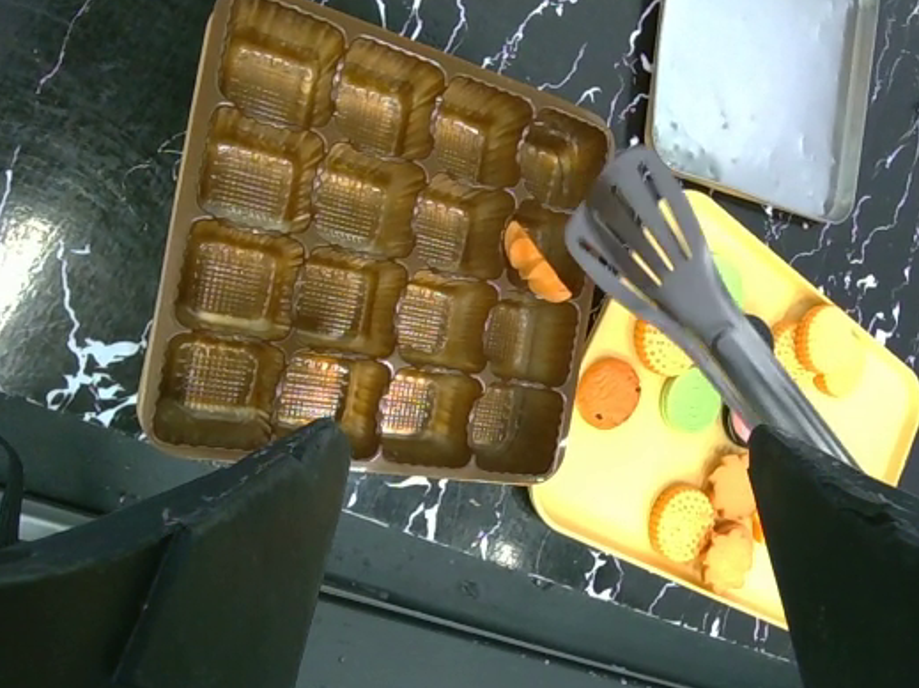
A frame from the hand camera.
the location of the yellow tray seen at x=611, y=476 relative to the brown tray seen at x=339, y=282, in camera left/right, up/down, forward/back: 13 cm right, 11 cm down and 9 cm forward
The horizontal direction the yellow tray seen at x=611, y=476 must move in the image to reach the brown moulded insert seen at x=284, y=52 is left.
